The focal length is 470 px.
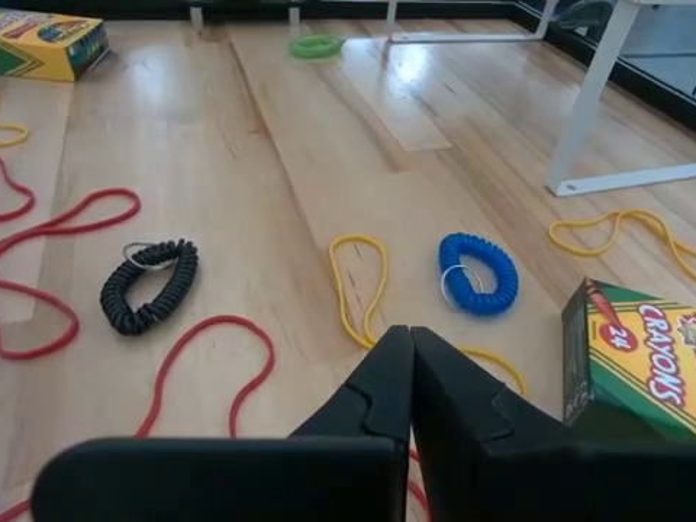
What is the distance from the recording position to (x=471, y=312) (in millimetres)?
237

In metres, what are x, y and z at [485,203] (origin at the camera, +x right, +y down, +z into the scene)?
(0.092, -0.038, 0.311)

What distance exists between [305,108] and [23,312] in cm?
25.6

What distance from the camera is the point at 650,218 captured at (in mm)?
314

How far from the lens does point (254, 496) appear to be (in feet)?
0.114

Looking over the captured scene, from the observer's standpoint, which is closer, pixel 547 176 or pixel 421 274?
pixel 421 274

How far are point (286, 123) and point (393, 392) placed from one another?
0.330 metres

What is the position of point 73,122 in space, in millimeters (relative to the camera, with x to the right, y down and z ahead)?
(-198, -100, 348)

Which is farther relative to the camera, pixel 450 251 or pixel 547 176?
pixel 547 176

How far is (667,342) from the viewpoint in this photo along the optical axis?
196 millimetres

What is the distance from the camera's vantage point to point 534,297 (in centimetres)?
25.0

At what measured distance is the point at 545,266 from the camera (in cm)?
27.0

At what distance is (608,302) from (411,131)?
22.0 cm

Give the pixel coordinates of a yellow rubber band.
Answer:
[357, 283]

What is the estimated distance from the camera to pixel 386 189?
31.5cm

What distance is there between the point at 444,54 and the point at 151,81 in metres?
0.306

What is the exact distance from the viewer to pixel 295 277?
249 millimetres

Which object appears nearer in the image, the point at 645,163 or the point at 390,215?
the point at 390,215
